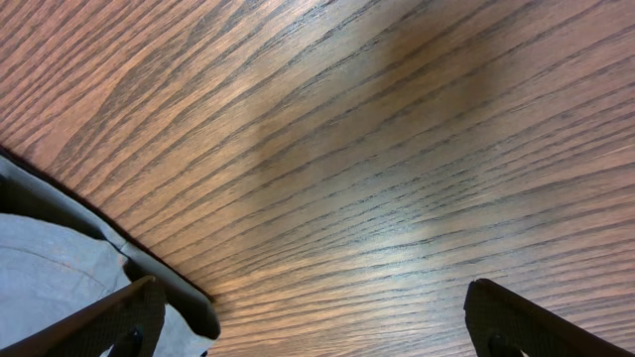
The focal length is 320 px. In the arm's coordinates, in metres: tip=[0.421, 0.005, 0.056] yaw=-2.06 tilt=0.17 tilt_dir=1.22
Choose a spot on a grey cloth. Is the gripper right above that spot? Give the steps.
Grey cloth: at (64, 253)
Going straight down, the gripper lands at: (337, 193)
Gap right in the picture ≈ -0.172 m
Gap up in the picture ≈ -0.060 m
Picture right, in the arm's axes = (cos(yaw), sin(yaw)) = (cos(-2.06), sin(-2.06)) = (-0.470, -0.883)
Picture up, in the arm's axes = (-sin(yaw), cos(yaw)) = (0.883, -0.470)
Move = gap right · picture right + gap up · picture up = -0.172 · (-0.470, -0.883) + (-0.060) · (0.883, -0.470) = (0.028, 0.180) m
Goal = tip + move = (0.421, 0.005) + (0.028, 0.180) = (0.449, 0.185) m
Length of the move = √(0.028² + 0.180²) = 0.182 m
Lined up (within 0.02 m)? 0.182 ≥ 0.02, so no
